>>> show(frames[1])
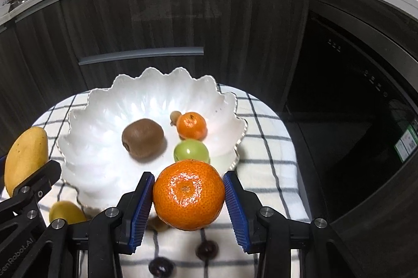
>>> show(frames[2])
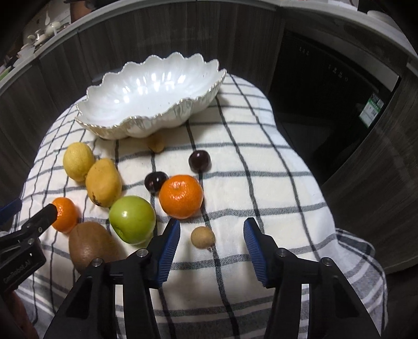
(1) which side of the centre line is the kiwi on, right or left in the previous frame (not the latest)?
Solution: left
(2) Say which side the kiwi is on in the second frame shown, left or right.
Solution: left
